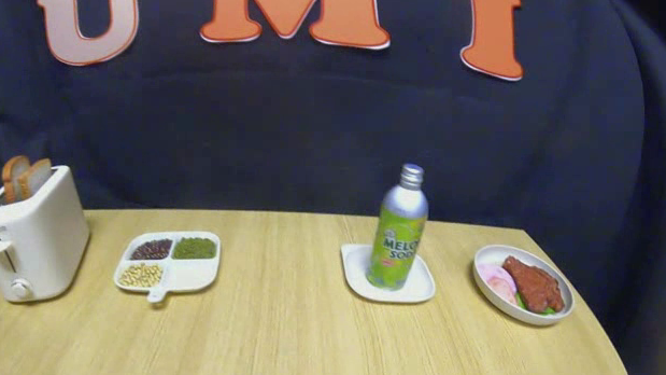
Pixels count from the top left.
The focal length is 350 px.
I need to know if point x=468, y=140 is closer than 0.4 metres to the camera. No.
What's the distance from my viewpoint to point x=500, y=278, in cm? 52.8 centimetres.
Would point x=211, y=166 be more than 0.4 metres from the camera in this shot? Yes.
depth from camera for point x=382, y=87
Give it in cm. 69.3 centimetres.
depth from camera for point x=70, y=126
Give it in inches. 26.7 inches.
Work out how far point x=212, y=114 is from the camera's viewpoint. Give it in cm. 70.0 centimetres.
